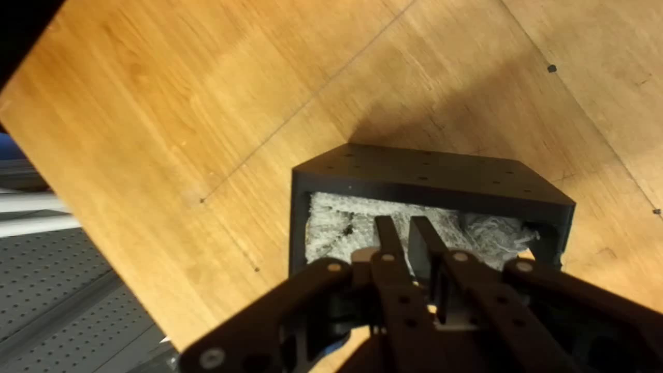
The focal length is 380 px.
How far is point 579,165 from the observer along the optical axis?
0.278 m

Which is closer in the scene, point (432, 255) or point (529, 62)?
point (432, 255)

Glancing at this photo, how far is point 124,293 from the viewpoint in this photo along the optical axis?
3.379 ft

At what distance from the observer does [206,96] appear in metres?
0.344

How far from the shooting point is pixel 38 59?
384mm

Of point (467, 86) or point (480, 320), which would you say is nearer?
point (480, 320)

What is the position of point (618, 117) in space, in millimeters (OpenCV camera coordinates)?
(199, -50, 265)

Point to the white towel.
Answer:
(334, 227)

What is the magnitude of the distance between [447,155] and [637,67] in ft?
0.446

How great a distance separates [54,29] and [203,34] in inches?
6.51

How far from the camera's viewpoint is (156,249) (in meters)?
0.401

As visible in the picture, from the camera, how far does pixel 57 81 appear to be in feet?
1.260

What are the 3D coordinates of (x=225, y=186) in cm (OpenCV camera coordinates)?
(-10.2, -0.2, 36.1)

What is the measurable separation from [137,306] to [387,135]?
3.331 ft

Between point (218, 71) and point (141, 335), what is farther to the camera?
point (141, 335)

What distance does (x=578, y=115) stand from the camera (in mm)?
271

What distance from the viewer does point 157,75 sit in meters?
0.352

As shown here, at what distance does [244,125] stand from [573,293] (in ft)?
0.952
